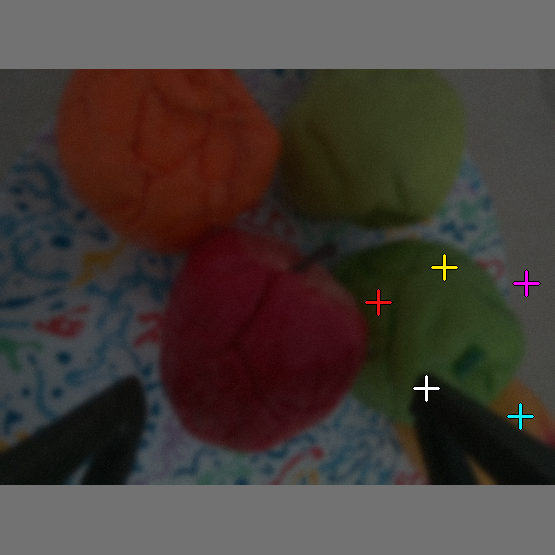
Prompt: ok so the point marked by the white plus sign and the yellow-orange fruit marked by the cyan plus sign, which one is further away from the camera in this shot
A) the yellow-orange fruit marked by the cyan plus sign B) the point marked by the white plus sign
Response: A) the yellow-orange fruit marked by the cyan plus sign

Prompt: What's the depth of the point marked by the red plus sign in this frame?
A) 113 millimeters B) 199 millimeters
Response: A) 113 millimeters

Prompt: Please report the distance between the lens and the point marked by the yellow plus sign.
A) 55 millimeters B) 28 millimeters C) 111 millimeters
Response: C) 111 millimeters

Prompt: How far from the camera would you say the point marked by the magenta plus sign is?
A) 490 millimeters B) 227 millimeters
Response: B) 227 millimeters

